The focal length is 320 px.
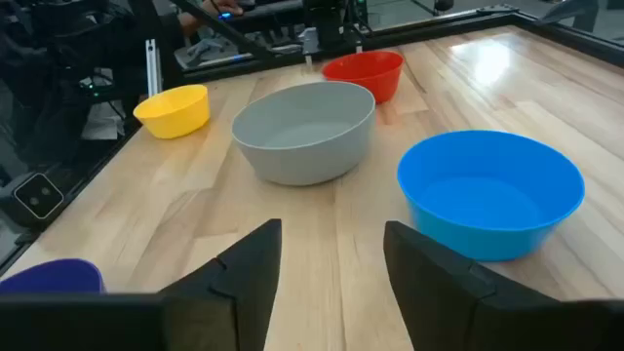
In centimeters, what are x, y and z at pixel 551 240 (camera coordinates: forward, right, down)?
(23.1, 17.9, 4.6)

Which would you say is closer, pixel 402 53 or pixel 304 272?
pixel 304 272

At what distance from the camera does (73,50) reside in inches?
27.73

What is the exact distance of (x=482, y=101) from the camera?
405mm

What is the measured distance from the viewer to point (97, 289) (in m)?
0.224

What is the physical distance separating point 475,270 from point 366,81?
1.254 feet

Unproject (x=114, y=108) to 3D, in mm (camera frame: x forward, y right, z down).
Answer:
(758, -470, -167)

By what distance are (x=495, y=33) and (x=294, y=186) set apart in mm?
542

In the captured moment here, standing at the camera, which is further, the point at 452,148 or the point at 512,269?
the point at 452,148

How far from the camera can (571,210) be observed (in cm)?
18.9

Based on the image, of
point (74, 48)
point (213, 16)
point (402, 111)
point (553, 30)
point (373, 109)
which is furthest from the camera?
point (74, 48)

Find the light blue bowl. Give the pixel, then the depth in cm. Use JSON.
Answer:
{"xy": [491, 193], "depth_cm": 26.7}

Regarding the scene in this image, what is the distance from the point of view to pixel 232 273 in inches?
2.62

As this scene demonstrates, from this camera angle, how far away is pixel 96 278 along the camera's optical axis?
0.739 feet

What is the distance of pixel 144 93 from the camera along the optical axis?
73.3cm

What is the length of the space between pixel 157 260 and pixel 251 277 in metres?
0.258

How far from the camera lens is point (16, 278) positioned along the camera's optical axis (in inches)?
9.28

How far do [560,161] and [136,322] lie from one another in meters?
0.279
